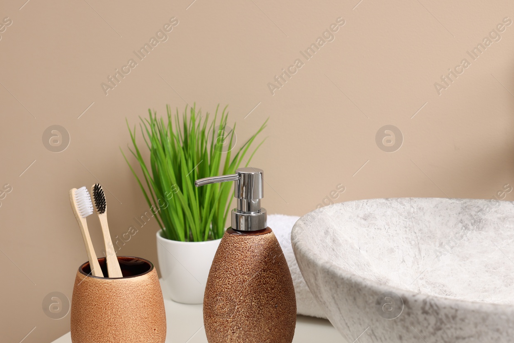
Could you check which is nearer to the camera, the bamboo toothbrush at [106, 233] or the white ceramic planter pot? Return JSON. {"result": "bamboo toothbrush"}
